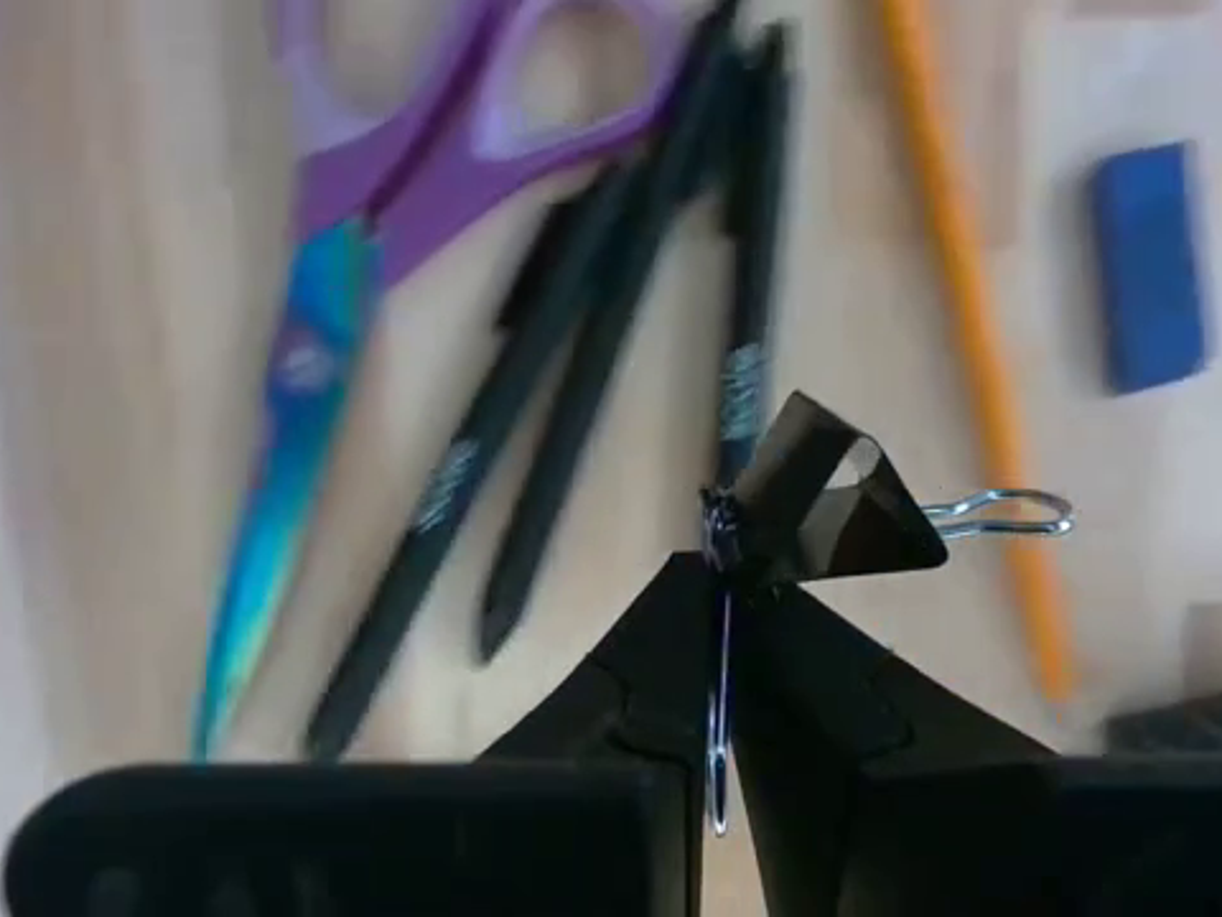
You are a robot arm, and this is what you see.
Operator: How far should the jaws open to grab the small blue block? Roughly is fine. Answer in a sentence.
Robot: To grasp the small blue block, the gripper must open about 22 mm.
Operator: What's the biggest dimension of the small blue block? Roughly is fine. Answer in a sentence.
Robot: Measured end to end, the small blue block is approximately 50 mm.
Operator: The small black binder clip at pixel column 831, row 497 and the small blue block at pixel column 1151, row 266: distance? Roughly is fine. Answer in a sentence.
Robot: Measured in 3D, the distance from the small black binder clip to the small blue block is 125 mm.
